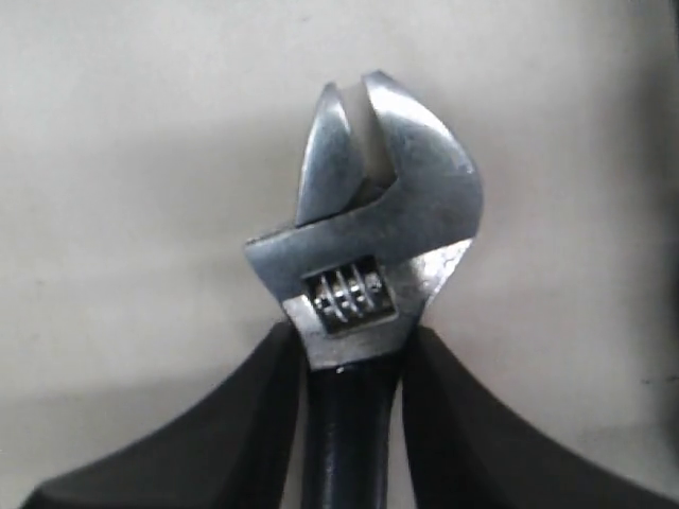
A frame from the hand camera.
Of pixel column 74, row 409 and pixel column 535, row 40, the camera is closer to pixel column 535, row 40.
Pixel column 238, row 18 lies at roughly 109 mm from the camera.
From the look of it, pixel column 131, row 175 is 116 mm from the camera.
The camera's distance to pixel column 662, row 278 comes out to 120 mm.
